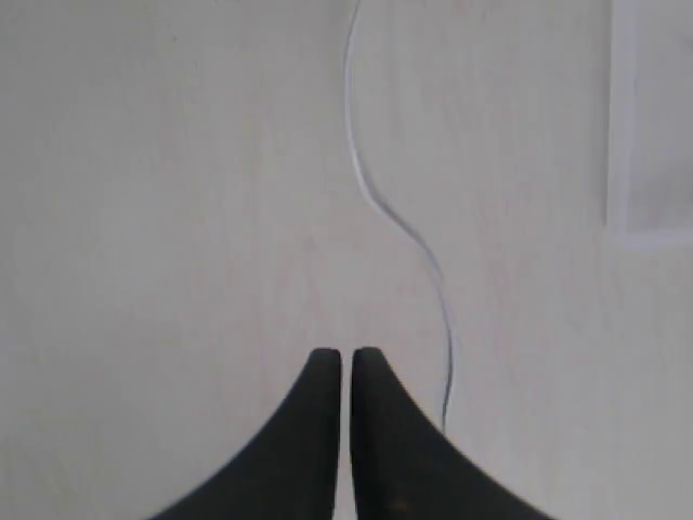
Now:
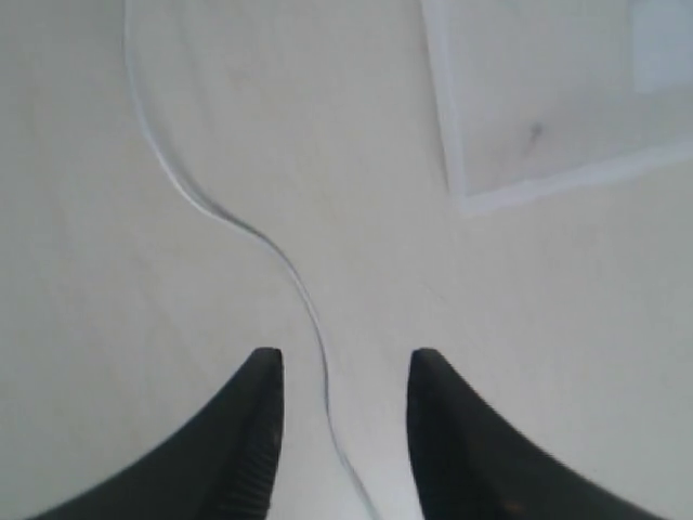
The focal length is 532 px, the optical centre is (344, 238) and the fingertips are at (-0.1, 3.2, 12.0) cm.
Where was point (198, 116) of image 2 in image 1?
[385, 121]
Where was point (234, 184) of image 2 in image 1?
[402, 185]
